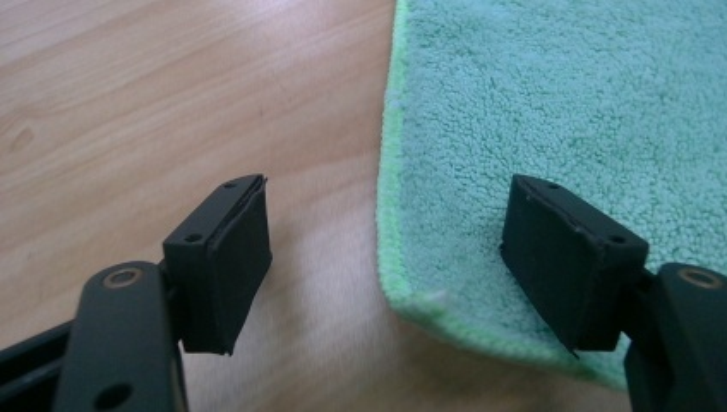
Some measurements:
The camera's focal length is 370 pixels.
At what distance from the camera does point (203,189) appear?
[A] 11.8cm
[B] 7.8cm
[A]
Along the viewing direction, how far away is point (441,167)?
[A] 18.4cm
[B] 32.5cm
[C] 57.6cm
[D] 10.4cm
[D]
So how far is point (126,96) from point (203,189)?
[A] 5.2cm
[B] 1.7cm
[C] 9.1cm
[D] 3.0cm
[A]
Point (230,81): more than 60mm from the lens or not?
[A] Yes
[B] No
[A]
